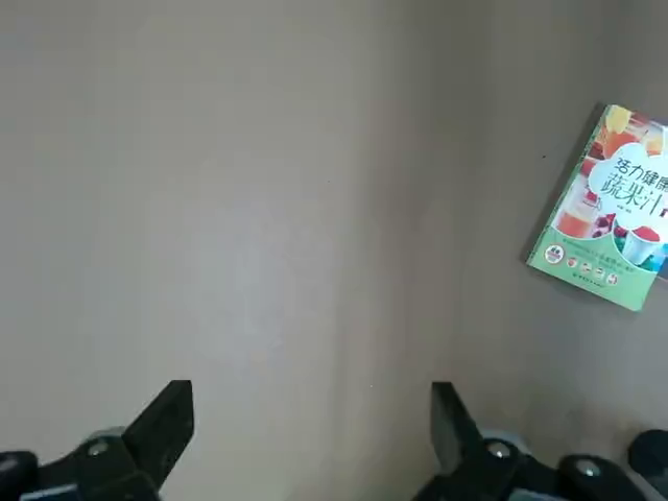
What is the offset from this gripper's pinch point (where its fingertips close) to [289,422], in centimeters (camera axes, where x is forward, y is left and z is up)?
(46.3, 6.2, -20.4)

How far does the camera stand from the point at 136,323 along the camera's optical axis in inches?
23.17

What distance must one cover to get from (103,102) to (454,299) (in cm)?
55.4

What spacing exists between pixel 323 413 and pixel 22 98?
606 mm

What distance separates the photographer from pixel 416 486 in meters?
0.64

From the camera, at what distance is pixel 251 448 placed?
0.63 m

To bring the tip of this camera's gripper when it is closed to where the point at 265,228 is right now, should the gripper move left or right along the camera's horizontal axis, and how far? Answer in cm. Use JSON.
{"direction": "left", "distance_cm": 9.0}

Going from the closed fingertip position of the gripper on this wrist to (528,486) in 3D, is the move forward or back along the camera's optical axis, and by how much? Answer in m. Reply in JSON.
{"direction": "back", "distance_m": 0.065}

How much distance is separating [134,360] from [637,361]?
75.9 cm

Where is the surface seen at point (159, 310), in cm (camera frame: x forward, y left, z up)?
(58.6, 25.6, -7.9)

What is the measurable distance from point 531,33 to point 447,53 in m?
0.11

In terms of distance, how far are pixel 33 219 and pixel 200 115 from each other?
0.28 metres

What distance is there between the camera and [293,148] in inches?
21.62

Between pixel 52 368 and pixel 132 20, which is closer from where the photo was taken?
pixel 132 20

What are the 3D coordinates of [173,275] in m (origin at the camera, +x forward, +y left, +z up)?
(0.577, 0.231, -0.027)

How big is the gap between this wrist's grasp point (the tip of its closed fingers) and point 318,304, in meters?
0.43

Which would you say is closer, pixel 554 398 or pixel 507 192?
pixel 507 192

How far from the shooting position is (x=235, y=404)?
2.011 ft

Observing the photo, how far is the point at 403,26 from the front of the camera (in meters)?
0.52

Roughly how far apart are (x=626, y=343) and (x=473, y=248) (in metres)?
0.28

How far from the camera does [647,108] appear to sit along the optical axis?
54.7 cm

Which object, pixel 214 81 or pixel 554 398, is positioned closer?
pixel 214 81

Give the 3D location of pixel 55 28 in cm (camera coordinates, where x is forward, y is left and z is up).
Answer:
(52.0, 36.2, 29.4)

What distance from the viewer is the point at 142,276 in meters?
0.58

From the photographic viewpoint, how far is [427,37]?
0.53 m
